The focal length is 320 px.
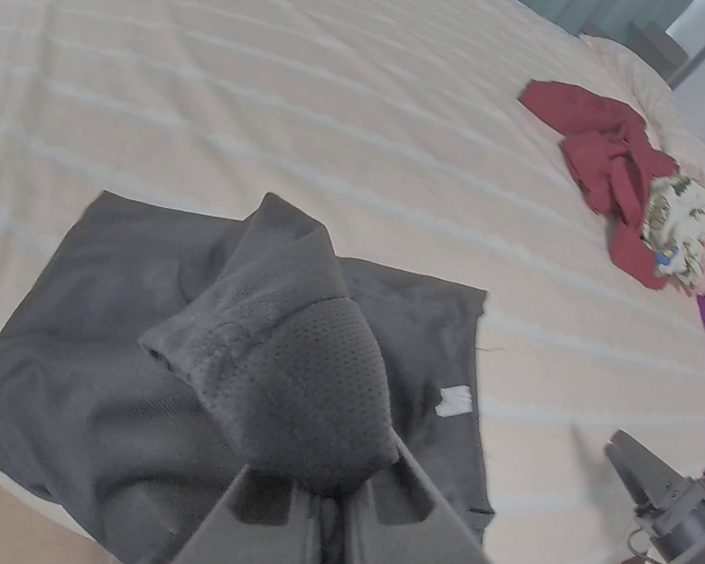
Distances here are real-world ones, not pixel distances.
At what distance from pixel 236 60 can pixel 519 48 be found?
2.076 ft

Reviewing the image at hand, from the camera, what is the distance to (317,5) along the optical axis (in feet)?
1.28

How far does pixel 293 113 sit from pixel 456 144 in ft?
0.64

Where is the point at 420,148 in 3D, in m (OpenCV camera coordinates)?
(0.077, -0.145, 0.331)

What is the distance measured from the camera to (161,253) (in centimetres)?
20.2

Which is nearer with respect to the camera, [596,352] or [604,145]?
[596,352]

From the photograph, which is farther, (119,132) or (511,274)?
(511,274)

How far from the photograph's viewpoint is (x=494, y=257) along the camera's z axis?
30.9 centimetres

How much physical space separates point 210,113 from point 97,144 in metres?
0.11

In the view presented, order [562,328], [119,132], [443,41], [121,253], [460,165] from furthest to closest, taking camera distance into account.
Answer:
[443,41] > [460,165] > [562,328] > [119,132] > [121,253]

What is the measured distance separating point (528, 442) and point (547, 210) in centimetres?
27.0

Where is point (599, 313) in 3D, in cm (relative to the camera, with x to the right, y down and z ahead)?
(29.6, 4.6, 33.5)

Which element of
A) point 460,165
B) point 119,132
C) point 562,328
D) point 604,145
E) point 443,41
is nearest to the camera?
point 119,132

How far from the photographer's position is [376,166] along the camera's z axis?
30.3cm

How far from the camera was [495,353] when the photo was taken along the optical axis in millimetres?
274

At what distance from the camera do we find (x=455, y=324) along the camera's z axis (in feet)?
0.85

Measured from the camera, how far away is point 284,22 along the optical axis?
1.150 feet

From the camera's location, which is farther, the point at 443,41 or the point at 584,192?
the point at 443,41

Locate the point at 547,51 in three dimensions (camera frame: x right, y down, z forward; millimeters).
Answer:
(513, -564, 616)

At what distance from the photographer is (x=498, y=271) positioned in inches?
11.98

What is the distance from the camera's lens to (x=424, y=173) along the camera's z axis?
0.32 metres

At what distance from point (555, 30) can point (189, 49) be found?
3.674 feet

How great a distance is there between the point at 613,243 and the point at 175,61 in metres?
0.60
